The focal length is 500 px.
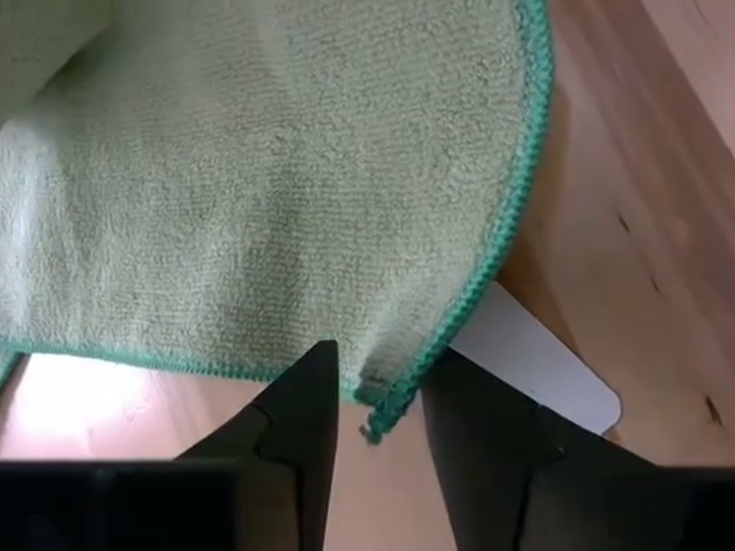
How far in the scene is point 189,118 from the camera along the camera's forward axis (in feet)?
0.546

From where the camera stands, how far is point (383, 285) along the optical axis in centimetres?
13.3

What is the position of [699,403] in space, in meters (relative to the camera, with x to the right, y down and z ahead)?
(0.071, 0.027, 0.109)

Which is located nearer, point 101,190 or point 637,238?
point 637,238

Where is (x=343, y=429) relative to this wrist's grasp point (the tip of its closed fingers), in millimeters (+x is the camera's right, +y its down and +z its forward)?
(-12, 24, 33)

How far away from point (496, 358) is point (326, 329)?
0.046m

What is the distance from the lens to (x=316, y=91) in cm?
14.5

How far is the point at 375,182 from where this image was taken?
0.136 metres

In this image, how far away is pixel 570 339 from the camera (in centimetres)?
12.0

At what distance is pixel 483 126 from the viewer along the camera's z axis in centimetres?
12.6

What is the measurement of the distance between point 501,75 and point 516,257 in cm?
4.5

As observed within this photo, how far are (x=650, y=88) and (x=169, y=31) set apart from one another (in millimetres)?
151

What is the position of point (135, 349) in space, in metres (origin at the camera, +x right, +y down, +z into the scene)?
(-0.081, 0.026, 0.168)

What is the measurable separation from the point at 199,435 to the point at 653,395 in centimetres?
13.5

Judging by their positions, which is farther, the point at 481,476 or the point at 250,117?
the point at 250,117

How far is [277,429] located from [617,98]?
0.352 ft

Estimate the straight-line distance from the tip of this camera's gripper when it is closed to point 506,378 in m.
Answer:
0.034

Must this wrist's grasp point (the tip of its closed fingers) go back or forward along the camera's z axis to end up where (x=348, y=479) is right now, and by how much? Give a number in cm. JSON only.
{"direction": "forward", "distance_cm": 3.2}

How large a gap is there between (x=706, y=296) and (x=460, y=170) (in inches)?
2.41

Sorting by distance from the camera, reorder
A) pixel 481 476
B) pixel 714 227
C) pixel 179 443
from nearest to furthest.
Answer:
pixel 481 476 → pixel 714 227 → pixel 179 443

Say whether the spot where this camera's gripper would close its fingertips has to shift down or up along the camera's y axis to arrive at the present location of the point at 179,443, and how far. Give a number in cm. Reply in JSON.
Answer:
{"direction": "down", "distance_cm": 3.8}

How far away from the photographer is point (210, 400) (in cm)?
16.4

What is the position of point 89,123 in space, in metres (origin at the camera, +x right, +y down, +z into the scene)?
(-0.108, -0.059, 0.187)

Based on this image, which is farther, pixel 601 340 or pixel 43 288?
pixel 43 288

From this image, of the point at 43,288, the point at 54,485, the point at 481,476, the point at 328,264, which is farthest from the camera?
the point at 43,288

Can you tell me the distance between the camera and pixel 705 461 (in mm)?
107

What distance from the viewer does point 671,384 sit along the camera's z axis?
0.363 ft
